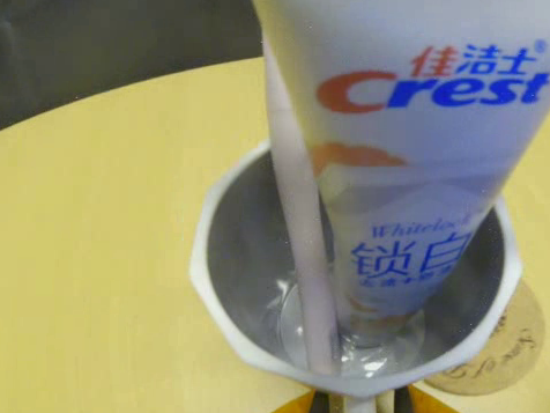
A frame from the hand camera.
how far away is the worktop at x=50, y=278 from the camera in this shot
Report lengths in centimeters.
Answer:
25.1 centimeters
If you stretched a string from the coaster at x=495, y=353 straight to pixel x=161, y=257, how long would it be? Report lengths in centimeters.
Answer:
21.7 centimeters
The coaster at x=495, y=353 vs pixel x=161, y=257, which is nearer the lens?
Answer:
The coaster at x=495, y=353
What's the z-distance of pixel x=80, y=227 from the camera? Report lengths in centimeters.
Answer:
28.0 centimeters
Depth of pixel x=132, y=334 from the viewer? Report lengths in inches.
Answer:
8.1 inches
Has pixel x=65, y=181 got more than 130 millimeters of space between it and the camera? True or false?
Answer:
True
